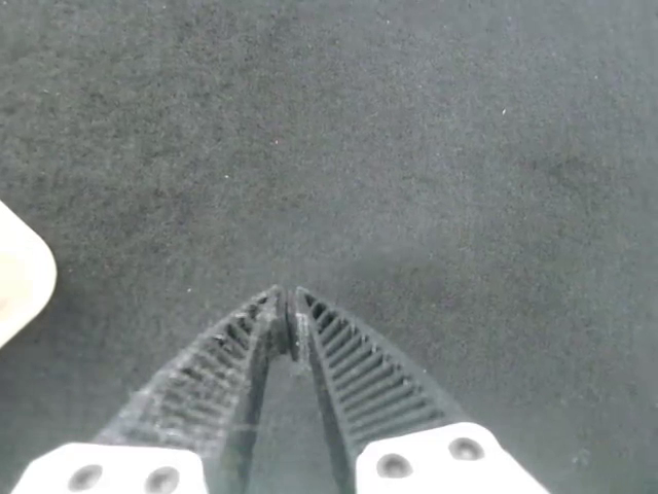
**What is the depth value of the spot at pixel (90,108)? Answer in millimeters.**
175 mm or so.

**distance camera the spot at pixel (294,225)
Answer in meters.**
That's 0.176 m.

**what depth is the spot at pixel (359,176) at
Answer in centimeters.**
About 18.3 cm.

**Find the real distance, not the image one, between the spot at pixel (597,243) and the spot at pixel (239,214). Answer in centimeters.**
Best guess: 14.5 cm.

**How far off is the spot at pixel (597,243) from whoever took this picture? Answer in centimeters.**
About 19.1 cm.

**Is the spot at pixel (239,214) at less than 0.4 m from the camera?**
yes

